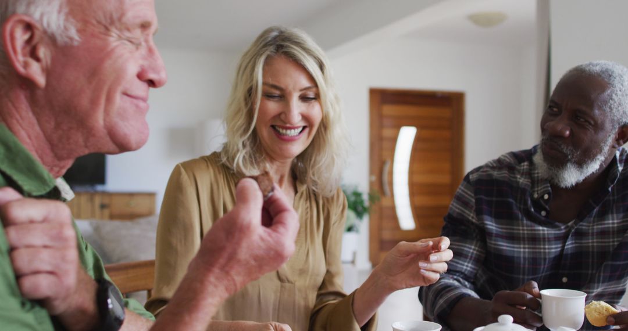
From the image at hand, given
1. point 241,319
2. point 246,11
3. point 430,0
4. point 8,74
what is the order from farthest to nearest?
point 246,11, point 430,0, point 241,319, point 8,74

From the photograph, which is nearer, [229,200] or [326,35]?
[229,200]

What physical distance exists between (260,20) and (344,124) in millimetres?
4665

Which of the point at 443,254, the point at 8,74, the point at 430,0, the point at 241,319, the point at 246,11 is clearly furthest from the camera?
the point at 246,11

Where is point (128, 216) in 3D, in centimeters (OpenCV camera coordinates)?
(-220, 60, 688)

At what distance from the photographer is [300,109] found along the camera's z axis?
5.46ft

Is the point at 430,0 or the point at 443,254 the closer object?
the point at 443,254

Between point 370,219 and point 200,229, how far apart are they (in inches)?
230

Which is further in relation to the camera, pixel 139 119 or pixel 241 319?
pixel 241 319

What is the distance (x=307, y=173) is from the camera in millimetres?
1790

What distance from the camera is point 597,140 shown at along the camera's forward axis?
1.75 m

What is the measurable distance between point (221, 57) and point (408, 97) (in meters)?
2.58

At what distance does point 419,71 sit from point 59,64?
6887 mm

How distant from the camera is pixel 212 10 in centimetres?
583

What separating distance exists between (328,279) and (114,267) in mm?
594

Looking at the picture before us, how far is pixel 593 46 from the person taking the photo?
8.37 feet

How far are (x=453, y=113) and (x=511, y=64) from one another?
3.47ft

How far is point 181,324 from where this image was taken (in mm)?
692

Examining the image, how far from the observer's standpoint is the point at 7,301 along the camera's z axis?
65 cm

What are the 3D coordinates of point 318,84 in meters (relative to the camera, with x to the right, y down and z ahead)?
(0.01, -0.23, 1.66)

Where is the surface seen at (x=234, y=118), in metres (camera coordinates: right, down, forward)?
(-0.23, -0.14, 1.71)

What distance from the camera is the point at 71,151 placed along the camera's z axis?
821 mm

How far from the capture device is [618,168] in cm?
182
